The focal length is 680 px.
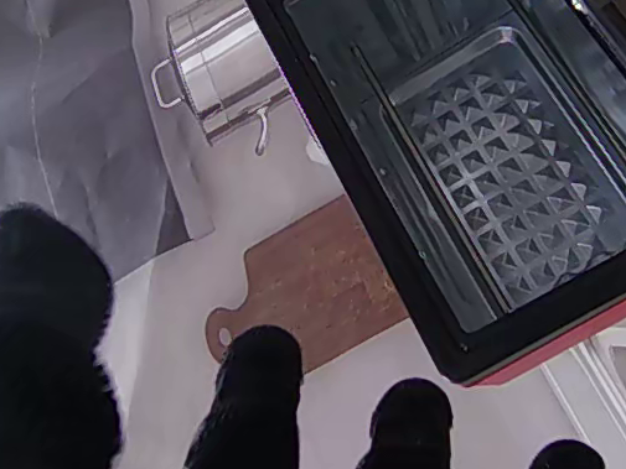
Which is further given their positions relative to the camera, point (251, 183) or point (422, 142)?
point (251, 183)

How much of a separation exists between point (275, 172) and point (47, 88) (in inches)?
15.87

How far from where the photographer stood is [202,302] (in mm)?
756

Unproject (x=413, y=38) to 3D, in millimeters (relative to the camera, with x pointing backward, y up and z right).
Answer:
(-503, 150, 77)

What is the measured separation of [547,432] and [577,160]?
0.253 metres

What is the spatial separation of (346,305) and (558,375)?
21.3cm

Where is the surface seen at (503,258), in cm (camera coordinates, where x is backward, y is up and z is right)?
(-48.9, -1.7, 14.2)

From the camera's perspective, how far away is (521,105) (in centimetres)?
51.3

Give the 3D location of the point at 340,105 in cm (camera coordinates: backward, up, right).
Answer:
(-38.2, 7.3, 1.6)

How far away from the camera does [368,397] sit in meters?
0.657

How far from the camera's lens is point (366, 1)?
0.442 meters

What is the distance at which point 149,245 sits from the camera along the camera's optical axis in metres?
0.804

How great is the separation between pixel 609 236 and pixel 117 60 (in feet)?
2.177

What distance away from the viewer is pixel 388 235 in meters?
0.343

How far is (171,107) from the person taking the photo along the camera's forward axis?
826 mm

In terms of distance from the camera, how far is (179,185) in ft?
2.609

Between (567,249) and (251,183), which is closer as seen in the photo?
(567,249)

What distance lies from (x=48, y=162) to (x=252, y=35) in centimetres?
32.5

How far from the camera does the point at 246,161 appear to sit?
75.9 cm

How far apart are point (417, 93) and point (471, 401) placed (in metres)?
0.291
